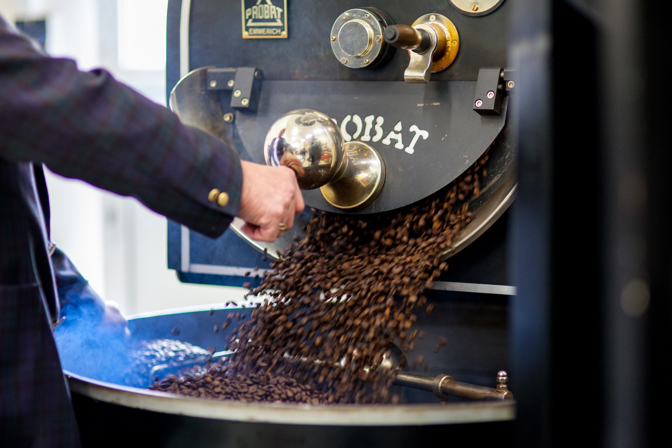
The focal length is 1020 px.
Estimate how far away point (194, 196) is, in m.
1.339
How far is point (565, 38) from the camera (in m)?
1.111
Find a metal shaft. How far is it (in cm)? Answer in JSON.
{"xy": [451, 387], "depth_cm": 160.3}
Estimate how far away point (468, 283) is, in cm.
164.3
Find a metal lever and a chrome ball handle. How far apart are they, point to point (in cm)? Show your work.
Metal lever: pixel (425, 45), depth ≈ 154.9 cm
Chrome ball handle: pixel (325, 159), depth ≈ 154.6 cm
Offset across the image ≈ 22.9 cm
Depth offset = 154.9 − 154.6 = 0.3 cm
Total distance = √(offset across the image² + depth offset²) = √(22.9² + 0.3²) = 22.9 cm
